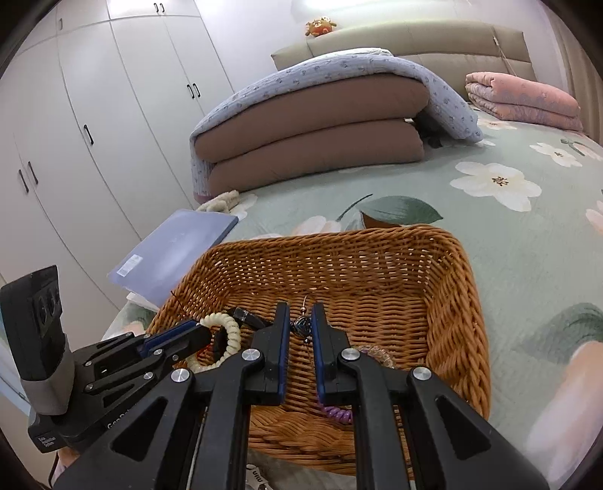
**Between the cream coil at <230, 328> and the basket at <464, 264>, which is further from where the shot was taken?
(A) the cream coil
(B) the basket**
(A) the cream coil

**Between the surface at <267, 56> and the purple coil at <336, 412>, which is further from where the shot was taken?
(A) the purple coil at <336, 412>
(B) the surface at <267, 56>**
(B) the surface at <267, 56>

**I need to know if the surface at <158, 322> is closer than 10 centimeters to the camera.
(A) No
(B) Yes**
(A) No

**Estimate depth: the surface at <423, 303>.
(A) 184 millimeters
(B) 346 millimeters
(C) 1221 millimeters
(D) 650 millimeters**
(A) 184 millimeters

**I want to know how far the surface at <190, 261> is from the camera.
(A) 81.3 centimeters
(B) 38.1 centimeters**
(B) 38.1 centimeters

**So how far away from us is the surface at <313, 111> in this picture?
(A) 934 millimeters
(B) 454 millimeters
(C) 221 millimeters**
(B) 454 millimeters

